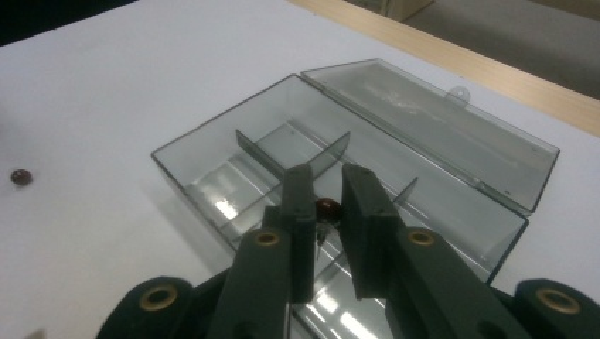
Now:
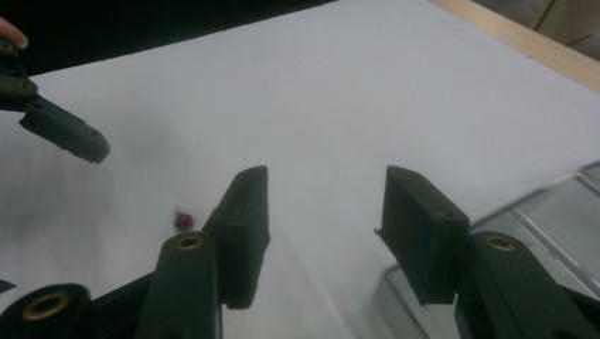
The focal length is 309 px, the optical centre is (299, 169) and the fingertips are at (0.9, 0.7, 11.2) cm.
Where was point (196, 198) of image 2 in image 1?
[33, 160]
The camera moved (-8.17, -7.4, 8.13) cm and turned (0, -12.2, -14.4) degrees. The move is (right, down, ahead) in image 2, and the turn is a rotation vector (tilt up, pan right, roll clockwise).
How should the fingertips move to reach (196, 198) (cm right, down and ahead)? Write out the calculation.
Same point in image 1: (33, 160)
Lens distortion: small
With the camera's turn undone = (33, 160) rotated by (0, 12.2, 14.4) degrees = (139, 112)
Shift in y = 112 − 198 = -86 px
Pixels from centre = 112 − 169 = -57 px
Depth = (focal length × move down − pixels from centre × move ahead) / shift = (309 × (-7.4) − (-57) × 8.13) / (-86) = (-2286.6 − (-463.41)) / (-86) = -1823.19 / (-86) = 21.2 cm
Right of the camera = (x − centre x) × depth / focal length = (196 − 299) × 21.2 / 309 = -7.1 cm
Down from the camera = (y − centre y) × depth / focal length = (198 − 169) × 21.2 / 309 = 2.0 cm
Offset = (right, down, depth) − fingertips = (-7.1, 2.0, 21.2) − (0.9, 0.7, 11.2) = (-8.0, 1.3, 10.0) cm
Between the fingers? no
